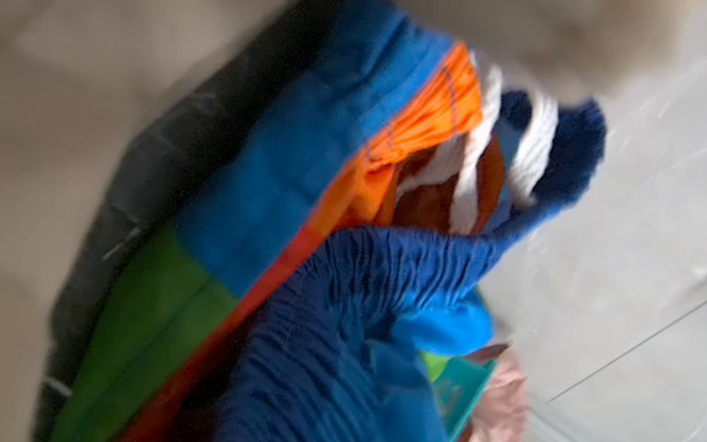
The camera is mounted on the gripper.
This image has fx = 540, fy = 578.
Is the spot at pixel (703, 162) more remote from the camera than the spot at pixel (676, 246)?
Nope
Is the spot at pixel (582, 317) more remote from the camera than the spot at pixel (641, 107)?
Yep
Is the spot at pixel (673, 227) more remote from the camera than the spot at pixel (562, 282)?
Nope
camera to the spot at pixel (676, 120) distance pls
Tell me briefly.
Depth: 45.8 centimeters.
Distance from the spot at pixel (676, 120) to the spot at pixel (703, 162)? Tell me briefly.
About 4.0 centimeters, straight-line.
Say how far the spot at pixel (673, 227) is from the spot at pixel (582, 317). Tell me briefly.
It's about 19.6 centimeters.
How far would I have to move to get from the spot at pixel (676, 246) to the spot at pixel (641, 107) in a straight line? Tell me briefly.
Roughly 14.7 centimeters in a straight line.
